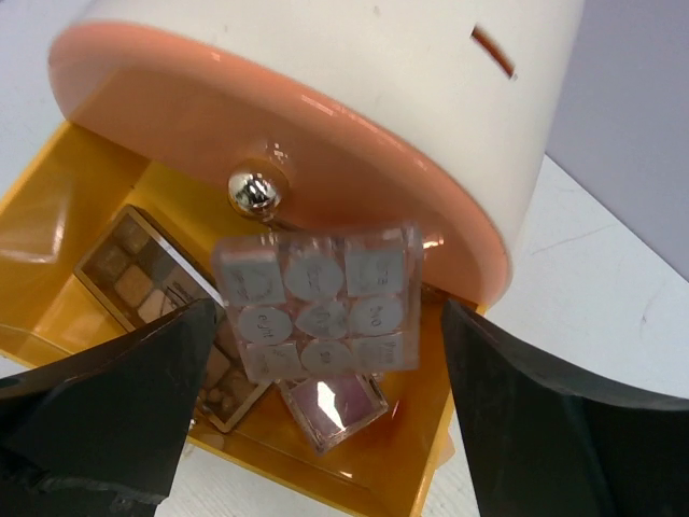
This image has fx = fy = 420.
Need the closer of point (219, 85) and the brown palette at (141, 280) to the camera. Looks like point (219, 85).
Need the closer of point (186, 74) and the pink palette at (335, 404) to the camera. Looks like point (186, 74).
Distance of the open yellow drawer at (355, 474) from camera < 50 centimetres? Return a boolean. True
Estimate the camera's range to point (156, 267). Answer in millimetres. 230 millimetres.
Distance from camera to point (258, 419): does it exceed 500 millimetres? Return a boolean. False
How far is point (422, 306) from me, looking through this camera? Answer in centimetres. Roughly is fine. Around 26 centimetres.
